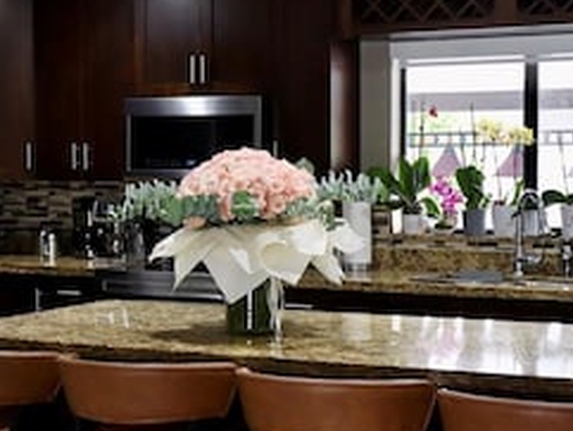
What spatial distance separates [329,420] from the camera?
109 inches

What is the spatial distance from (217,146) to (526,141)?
1485 mm

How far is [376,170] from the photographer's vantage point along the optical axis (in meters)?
5.84

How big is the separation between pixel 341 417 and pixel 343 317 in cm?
116

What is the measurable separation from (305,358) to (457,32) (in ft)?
9.31

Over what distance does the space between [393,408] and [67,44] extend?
159 inches

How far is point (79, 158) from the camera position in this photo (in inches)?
249

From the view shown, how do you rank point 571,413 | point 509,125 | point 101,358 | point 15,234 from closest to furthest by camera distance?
point 571,413 → point 101,358 → point 509,125 → point 15,234

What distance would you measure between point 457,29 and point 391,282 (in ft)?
3.92

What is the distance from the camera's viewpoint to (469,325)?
3730 mm

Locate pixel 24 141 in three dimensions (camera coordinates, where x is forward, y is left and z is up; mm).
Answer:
(6355, 1361, 383)

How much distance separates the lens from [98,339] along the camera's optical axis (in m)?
3.42

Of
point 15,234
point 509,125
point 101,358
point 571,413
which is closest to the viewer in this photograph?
point 571,413

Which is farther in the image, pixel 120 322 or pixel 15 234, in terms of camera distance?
pixel 15 234

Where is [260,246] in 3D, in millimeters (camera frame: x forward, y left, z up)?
(3257, 70, -83)

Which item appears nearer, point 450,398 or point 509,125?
point 450,398

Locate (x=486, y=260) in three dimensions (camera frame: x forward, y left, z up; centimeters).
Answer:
(563, -93, -21)

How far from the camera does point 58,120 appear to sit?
20.8 ft

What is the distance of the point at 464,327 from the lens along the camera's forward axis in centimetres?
367

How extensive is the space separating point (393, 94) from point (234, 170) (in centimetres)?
277

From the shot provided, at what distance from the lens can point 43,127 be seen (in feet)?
21.0

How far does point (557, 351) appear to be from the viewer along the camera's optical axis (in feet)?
10.4

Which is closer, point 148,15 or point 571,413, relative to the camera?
point 571,413
